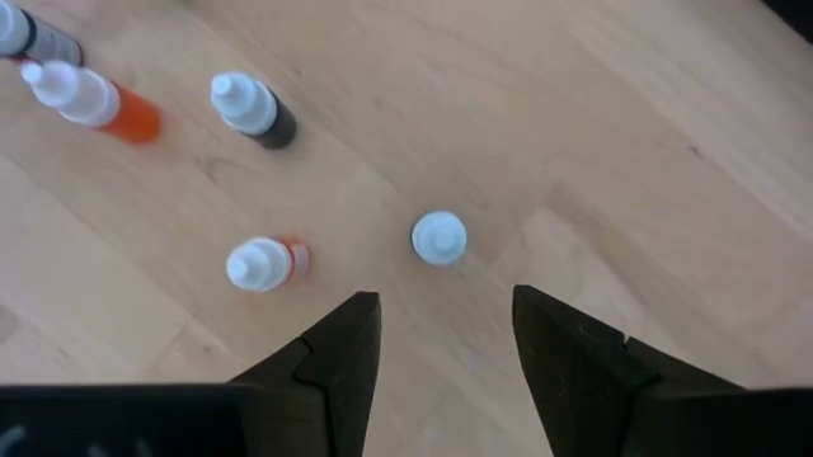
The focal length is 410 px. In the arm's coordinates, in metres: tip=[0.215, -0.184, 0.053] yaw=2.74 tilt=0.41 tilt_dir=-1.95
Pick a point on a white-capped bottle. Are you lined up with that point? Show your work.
White-capped bottle: at (438, 230)
Going straight down, the gripper lands at: (436, 285)
Offset right in the image: about -0.001 m
Offset up in the image: about 0.020 m
Image right, in the arm's axes = (cos(yaw), sin(yaw)) = (cos(2.74), sin(2.74)) = (-0.920, 0.391)
Image up, in the arm's axes = (-sin(yaw), cos(yaw)) = (-0.391, -0.920)
Move = offset right * image right + offset up * image up = -0.001 * (-0.920, 0.391) + 0.020 * (-0.391, -0.920) = (-0.007, -0.019) m
Goal = tip + move = (0.215, -0.184) + (-0.007, -0.019) = (0.208, -0.203) m
Length of the move = sqrt((-0.007)^2 + (-0.019)^2) = 0.02025 m
Lined up (within 0.02 m)? 0.02025 >= 0.02, so no
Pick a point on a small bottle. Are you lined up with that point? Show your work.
Small bottle: at (92, 102)
Going straight down, the gripper lands at: (436, 285)
Offset right in the image: about -0.113 m
Offset up in the image: about 0.062 m
Image right, in the arm's axes = (cos(yaw), sin(yaw)) = (cos(2.74), sin(2.74)) = (-0.920, 0.391)
Image up, in the arm's axes = (-sin(yaw), cos(yaw)) = (-0.391, -0.920)
Move = offset right * image right + offset up * image up = -0.113 * (-0.920, 0.391) + 0.062 * (-0.391, -0.920) = (0.080, -0.101) m
Goal = tip + move = (0.215, -0.184) + (0.080, -0.101) = (0.295, -0.285) m
Length of the move = sqrt(0.080^2 + (-0.101)^2) = 0.129 m
Lined up (within 0.02 m)? 0.129 >= 0.02, so no
